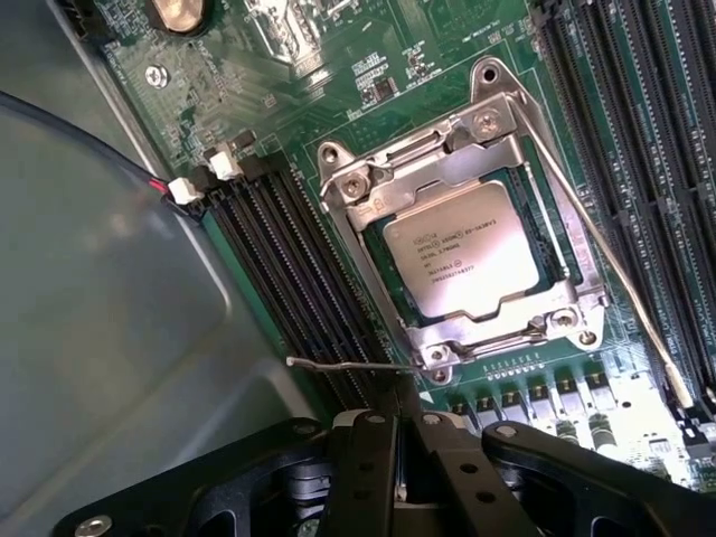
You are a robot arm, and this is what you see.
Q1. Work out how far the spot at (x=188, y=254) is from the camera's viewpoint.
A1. Approximately 17.1cm.

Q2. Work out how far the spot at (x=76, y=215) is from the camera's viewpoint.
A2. Approximately 13.4cm.

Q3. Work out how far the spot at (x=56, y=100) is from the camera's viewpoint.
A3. Approximately 14.1cm.

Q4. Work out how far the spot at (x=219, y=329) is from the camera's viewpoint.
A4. Approximately 17.2cm.

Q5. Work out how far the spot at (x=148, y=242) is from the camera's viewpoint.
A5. Approximately 15.5cm.

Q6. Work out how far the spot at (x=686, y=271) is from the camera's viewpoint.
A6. Approximately 13.5cm.

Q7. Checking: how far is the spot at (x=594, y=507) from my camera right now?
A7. Approximately 8.2cm.

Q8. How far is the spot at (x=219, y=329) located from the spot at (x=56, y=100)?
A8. Approximately 9.5cm.

